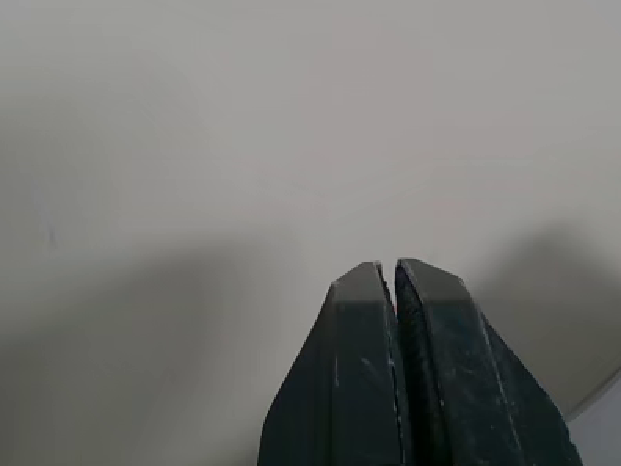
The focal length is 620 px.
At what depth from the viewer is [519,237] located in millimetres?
157

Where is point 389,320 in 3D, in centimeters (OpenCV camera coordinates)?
(1.0, 1.1, 7.6)

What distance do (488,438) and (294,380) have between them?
0.074 ft

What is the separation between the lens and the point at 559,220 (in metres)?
0.16

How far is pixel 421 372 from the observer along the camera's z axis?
6.9cm

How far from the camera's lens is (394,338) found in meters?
0.08

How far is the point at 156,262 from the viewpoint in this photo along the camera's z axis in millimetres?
145

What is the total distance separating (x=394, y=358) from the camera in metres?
0.07

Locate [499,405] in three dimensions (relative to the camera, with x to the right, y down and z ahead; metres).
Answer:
(0.020, 0.018, 0.063)

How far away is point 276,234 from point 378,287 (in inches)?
2.80

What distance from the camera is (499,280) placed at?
0.15 meters

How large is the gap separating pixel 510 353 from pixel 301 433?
0.03 meters

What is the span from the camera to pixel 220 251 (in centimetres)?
14.7

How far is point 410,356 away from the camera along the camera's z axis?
0.241 feet

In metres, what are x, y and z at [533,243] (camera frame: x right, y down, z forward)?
(0.057, 0.003, 0.157)
